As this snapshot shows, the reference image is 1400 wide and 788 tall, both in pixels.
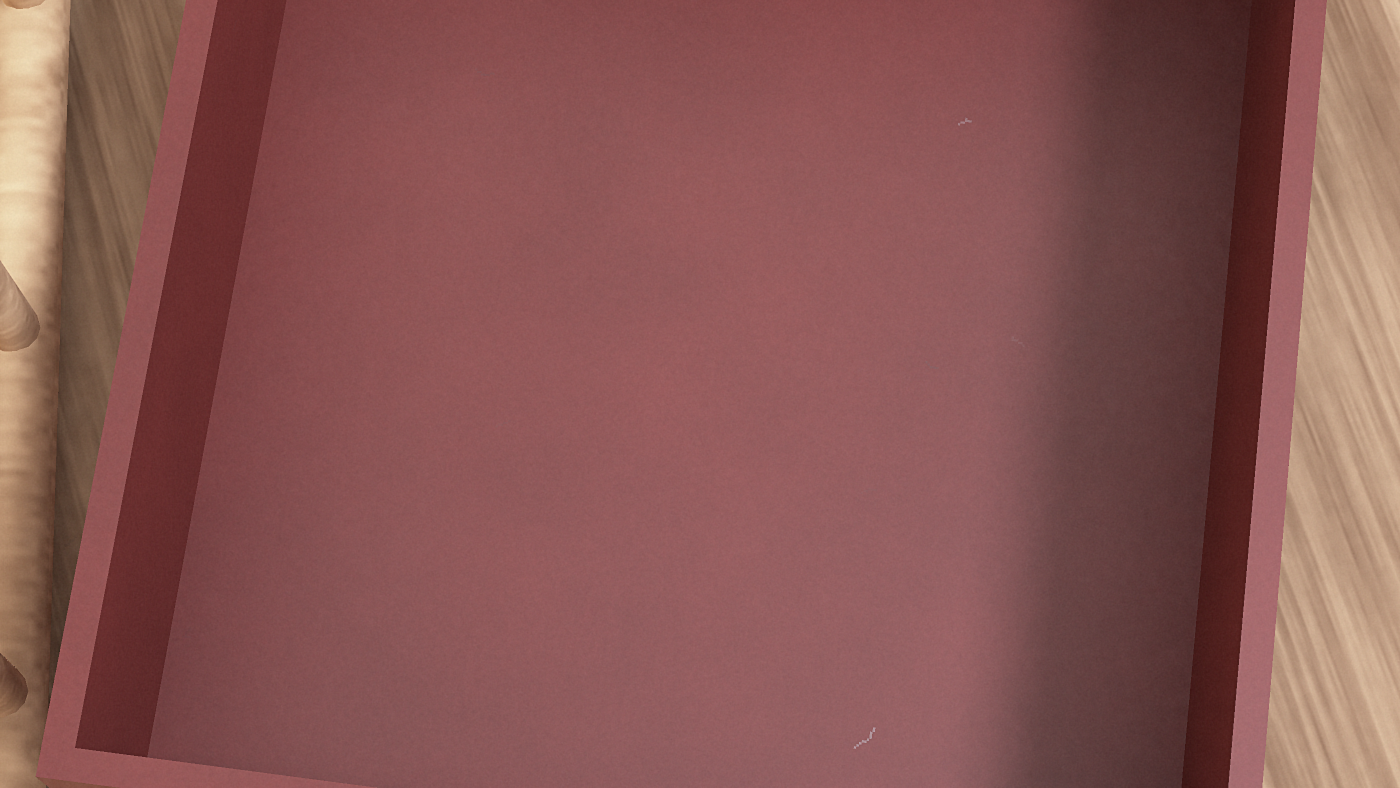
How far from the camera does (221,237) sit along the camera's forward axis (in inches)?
16.73

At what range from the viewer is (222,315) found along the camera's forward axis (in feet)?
1.419

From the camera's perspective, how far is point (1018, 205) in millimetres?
441

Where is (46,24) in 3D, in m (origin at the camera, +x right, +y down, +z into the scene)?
(-0.091, -0.052, 0.440)

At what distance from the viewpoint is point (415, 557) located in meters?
0.427

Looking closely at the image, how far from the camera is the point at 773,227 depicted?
0.440 m

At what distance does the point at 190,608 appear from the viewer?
0.425 metres

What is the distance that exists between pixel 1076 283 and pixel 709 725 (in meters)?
0.081

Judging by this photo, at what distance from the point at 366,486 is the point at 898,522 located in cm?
7.3

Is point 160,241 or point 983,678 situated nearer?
point 160,241

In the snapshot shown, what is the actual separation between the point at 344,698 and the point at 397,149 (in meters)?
0.079

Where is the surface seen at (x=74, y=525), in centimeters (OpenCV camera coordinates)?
(-8.6, 1.8, 43.1)

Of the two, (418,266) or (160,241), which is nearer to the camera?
(160,241)

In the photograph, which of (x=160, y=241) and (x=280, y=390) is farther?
(x=280, y=390)

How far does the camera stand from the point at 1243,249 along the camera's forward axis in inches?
16.67

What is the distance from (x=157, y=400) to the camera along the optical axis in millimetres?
397

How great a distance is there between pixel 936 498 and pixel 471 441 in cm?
6.4

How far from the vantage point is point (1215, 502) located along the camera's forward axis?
0.419 m

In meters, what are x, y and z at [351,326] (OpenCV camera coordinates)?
(-0.048, -0.009, 0.436)

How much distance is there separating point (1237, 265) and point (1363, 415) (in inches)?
1.13

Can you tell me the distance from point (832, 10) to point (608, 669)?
0.101 m
